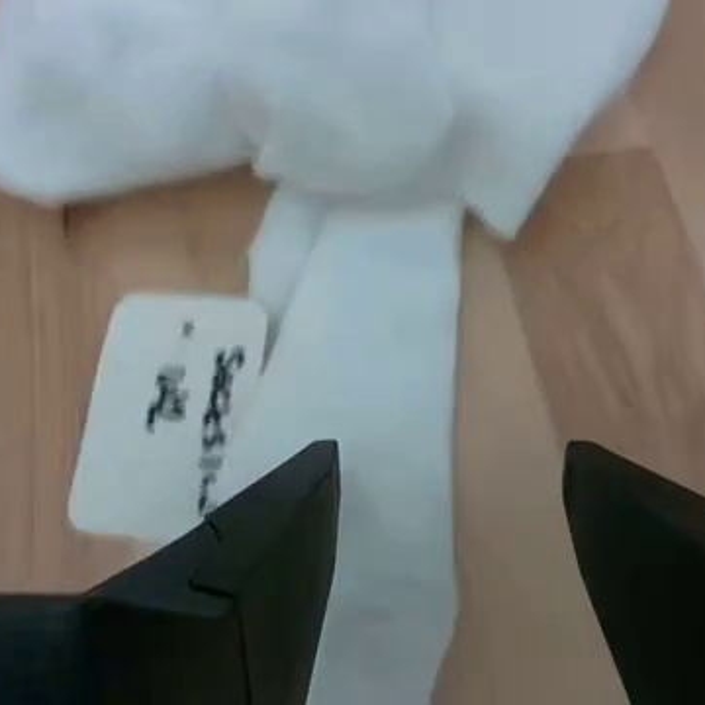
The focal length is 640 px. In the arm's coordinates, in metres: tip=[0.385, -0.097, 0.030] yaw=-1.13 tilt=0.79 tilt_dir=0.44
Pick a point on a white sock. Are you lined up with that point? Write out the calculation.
White sock: at (353, 255)
Where the gripper would land if it went straight down: (449, 488)
Gap right in the picture ~ -0.019 m
Gap up in the picture ~ 0.047 m
Picture right, in the arm's axes = (cos(yaw), sin(yaw)) = (cos(-1.13), sin(-1.13)) = (0.427, -0.904)
Picture up, in the arm's axes = (-sin(yaw), cos(yaw)) = (0.904, 0.427)
Move = gap right * picture right + gap up * picture up = -0.019 * (0.427, -0.904) + 0.047 * (0.904, 0.427) = (0.034, 0.037) m
Target = tip + move = (0.385, -0.097) + (0.034, 0.037) = (0.419, -0.060) m
Distance to move = sqrt(0.034**2 + 0.037**2) = 0.050 m
Lined up (within 0.02 m)? 0.050 >= 0.02, so no
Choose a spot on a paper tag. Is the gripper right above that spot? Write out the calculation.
Paper tag: at (165, 416)
Where the gripper would land if it went straight down: (449, 488)
Gap right in the picture ~ -0.056 m
Gap up in the picture ~ 0.014 m
Picture right, in the arm's axes = (cos(yaw), sin(yaw)) = (cos(-1.13), sin(-1.13)) = (0.427, -0.904)
Picture up, in the arm's axes = (-sin(yaw), cos(yaw)) = (0.904, 0.427)
Move = gap right * picture right + gap up * picture up = -0.056 * (0.427, -0.904) + 0.014 * (0.904, 0.427) = (-0.011, 0.057) m
Target = tip + move = (0.385, -0.097) + (-0.011, 0.057) = (0.374, -0.040) m
Distance to move = sqrt((-0.011)**2 + 0.057**2) = 0.058 m
Lined up (within 0.02 m)? 0.058 >= 0.02, so no
